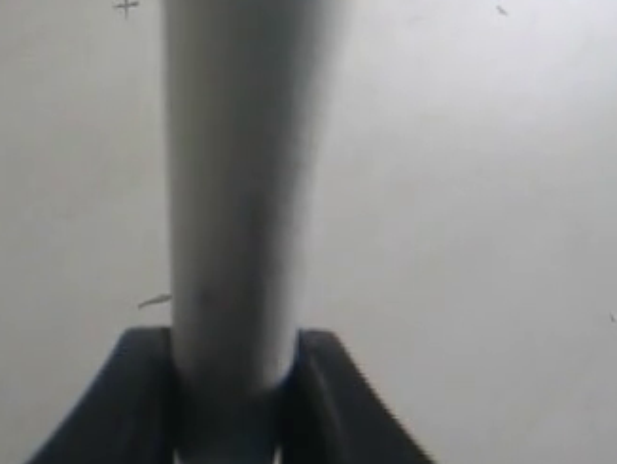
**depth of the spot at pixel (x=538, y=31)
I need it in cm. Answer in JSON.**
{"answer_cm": 44.3}

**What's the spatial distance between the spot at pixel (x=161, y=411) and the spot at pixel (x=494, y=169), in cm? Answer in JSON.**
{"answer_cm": 34.8}

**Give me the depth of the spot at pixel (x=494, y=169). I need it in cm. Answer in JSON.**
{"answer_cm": 42.7}

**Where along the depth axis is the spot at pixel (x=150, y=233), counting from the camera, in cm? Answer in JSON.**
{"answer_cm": 32.8}

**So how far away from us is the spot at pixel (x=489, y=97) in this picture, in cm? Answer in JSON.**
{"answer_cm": 42.5}

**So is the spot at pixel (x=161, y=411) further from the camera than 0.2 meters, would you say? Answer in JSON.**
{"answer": false}

